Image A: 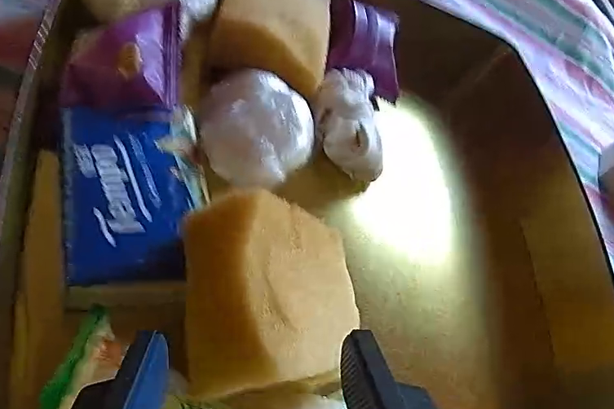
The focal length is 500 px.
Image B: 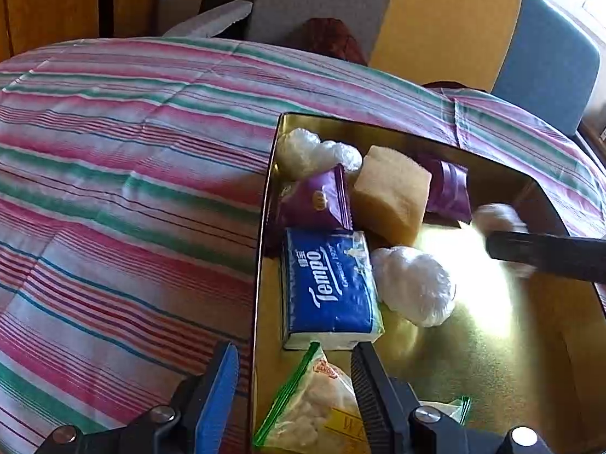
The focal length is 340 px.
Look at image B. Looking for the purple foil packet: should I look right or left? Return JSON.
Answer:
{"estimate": "right"}
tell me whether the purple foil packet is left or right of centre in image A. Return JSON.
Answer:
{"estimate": "left"}
